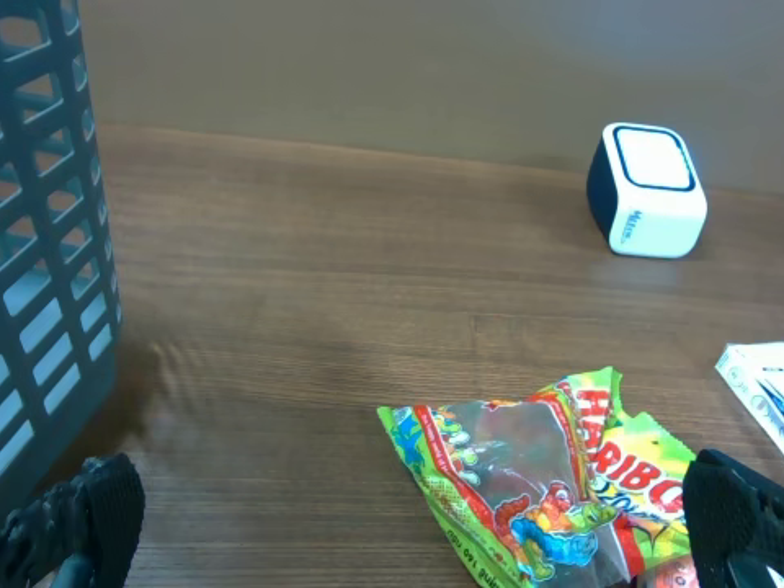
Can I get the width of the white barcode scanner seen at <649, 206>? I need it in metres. Around 0.111 metres across.
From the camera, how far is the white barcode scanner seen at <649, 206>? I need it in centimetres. Roughly 48.4 centimetres.
